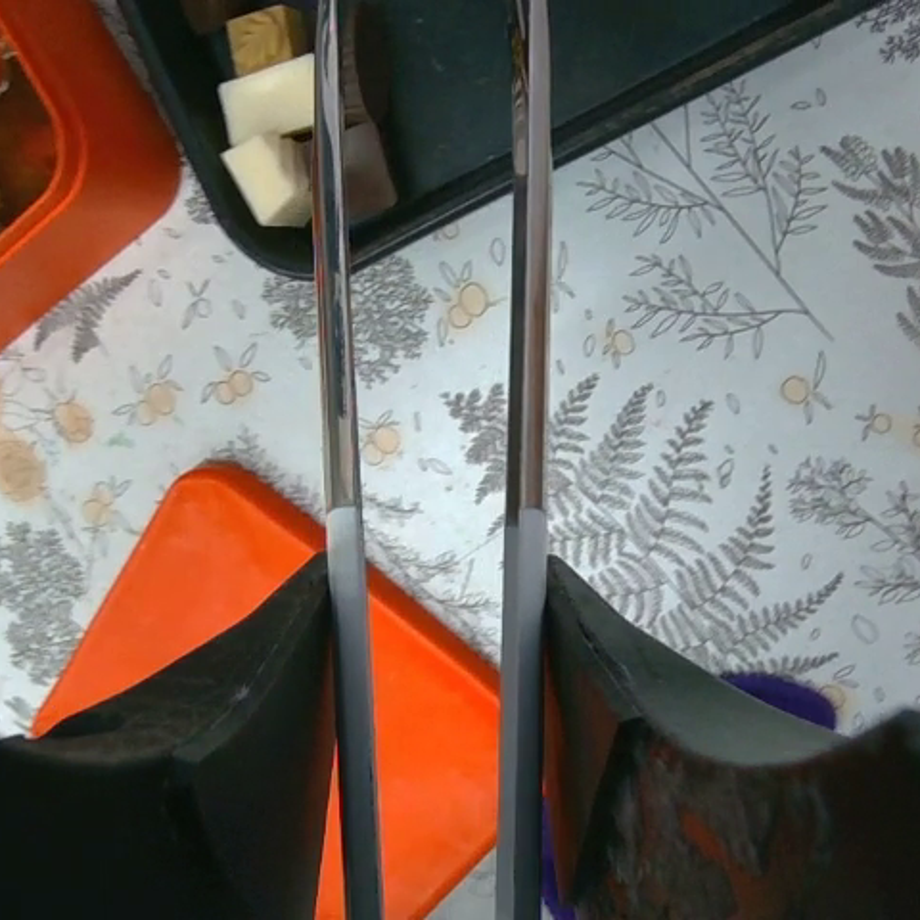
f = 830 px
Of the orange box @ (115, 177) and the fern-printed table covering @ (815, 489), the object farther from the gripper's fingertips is the orange box.
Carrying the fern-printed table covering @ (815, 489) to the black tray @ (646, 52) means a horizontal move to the left in the frame.
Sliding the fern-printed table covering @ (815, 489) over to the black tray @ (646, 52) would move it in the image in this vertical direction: up.
